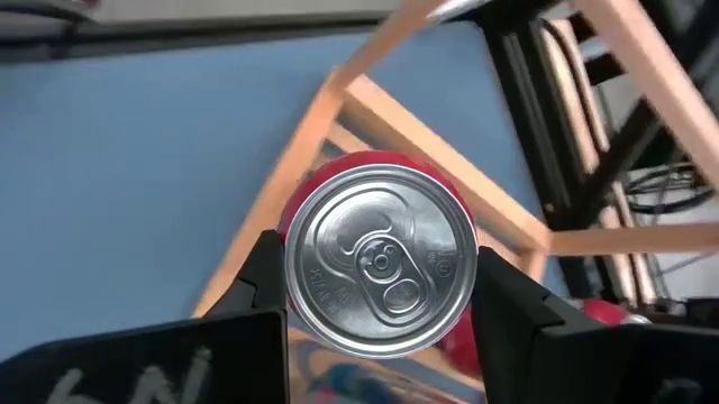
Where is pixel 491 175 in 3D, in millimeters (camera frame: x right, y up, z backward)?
(121, 25, -348)

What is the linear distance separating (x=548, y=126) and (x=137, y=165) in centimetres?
35.5

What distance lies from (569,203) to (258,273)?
1.162ft

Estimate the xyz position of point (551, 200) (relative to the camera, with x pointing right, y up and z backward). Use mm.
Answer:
(185, 2, -360)

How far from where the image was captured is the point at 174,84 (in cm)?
21.2

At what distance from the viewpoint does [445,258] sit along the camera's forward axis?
0.094m

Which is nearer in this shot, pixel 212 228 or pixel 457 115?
pixel 212 228

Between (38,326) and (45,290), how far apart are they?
16mm

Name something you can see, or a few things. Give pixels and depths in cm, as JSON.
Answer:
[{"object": "red can", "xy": [376, 258], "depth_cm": 9.4}]

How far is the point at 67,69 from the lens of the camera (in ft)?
0.604

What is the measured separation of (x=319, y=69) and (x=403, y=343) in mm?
226

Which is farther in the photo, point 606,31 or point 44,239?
point 44,239

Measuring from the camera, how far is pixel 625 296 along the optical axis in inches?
14.97

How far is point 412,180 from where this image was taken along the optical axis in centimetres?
9.1

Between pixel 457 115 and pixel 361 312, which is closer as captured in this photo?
pixel 361 312

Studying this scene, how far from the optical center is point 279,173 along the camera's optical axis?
0.698 feet

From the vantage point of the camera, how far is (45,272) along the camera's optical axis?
0.543ft

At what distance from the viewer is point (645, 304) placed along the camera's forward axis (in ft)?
1.232
